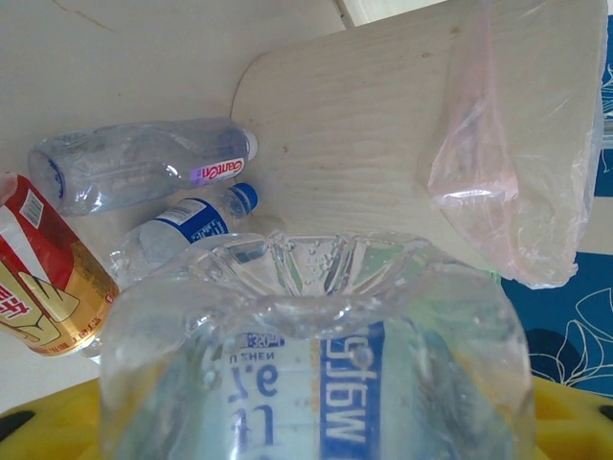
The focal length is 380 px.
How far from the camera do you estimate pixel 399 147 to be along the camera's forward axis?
0.278 meters

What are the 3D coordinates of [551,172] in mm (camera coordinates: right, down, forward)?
(150, -35, 229)

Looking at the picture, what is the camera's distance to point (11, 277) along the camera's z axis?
179mm

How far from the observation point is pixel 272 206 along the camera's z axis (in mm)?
389

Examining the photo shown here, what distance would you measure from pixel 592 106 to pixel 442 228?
0.394 feet

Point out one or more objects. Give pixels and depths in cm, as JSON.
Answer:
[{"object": "pink label", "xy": [221, 171], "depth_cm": 30.9}, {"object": "red-and-gold can", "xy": [43, 273], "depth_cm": 18.8}]

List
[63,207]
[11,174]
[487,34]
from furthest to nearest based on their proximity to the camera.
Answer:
[487,34], [63,207], [11,174]

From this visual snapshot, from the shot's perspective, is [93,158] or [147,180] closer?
[93,158]

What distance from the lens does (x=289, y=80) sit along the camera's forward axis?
13.59 inches

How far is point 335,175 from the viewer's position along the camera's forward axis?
1.055 feet

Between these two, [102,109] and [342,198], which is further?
[342,198]

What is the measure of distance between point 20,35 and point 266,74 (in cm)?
19.8

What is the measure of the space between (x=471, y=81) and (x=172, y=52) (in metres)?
0.238

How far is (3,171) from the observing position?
0.221m

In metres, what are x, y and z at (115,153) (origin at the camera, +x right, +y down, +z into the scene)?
(-0.120, -0.047, 0.235)

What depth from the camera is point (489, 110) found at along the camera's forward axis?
23.9 centimetres

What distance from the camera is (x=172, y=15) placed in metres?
0.313

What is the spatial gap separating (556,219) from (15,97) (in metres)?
0.344
